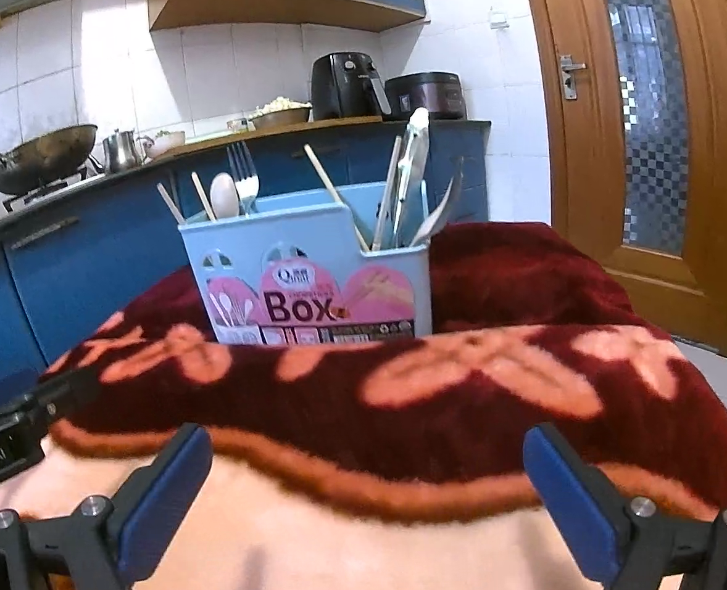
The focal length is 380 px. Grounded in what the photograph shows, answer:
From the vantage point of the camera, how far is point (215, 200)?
0.310 meters

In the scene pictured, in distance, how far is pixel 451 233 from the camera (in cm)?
50.3

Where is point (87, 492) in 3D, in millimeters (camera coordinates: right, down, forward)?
(-159, 110, 151)

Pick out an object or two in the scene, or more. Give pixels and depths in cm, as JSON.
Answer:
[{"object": "light blue utensil box", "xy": [316, 276], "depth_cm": 26.1}, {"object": "red flowered blanket", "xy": [487, 384], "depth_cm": 20.5}, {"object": "wooden door", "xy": [635, 94], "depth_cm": 92.2}, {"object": "air fryer", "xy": [350, 85], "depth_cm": 113.9}, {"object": "white spoon", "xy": [223, 194], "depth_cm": 30.8}]

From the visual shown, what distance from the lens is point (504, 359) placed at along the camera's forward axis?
8.80 inches

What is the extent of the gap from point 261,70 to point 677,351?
1.492m

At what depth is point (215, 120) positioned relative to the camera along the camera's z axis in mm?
1158

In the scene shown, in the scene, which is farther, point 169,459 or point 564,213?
point 564,213

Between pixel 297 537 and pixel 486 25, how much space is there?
1687 mm

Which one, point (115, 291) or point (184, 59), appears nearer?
point (115, 291)

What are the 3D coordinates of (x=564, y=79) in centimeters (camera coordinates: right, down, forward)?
(73.1, -80.9, 108.5)

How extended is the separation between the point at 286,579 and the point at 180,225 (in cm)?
26.0

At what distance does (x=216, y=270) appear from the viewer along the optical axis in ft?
0.907

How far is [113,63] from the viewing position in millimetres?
846

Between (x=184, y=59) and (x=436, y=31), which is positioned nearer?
(x=184, y=59)

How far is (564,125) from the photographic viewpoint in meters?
1.165

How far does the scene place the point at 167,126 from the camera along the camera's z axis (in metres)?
1.045

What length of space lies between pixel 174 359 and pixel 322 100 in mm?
1175
